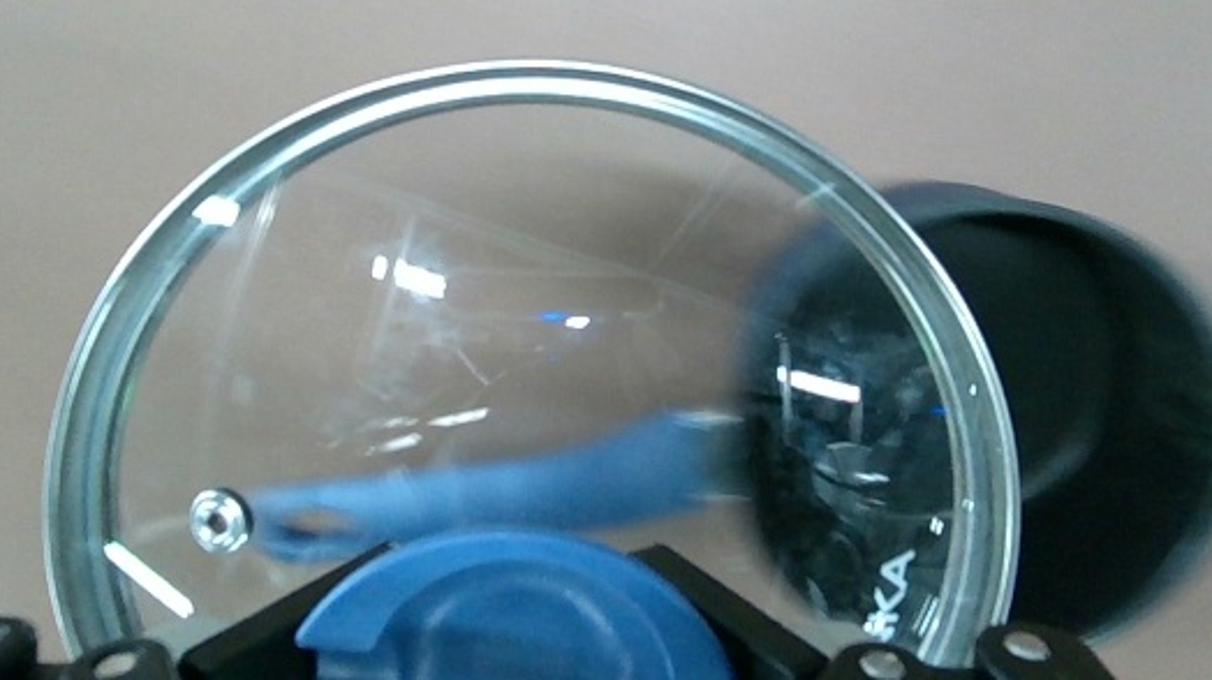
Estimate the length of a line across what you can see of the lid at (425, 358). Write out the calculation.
Actual span ≈ 16.8 cm
Opposite edges: (74, 354), (990, 366)
Span in pixels = sqrt((990 - 74)^2 + (366 - 354)^2) = 916 px
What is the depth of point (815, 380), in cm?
27.6
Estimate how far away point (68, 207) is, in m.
0.415
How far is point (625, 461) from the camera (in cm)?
22.3
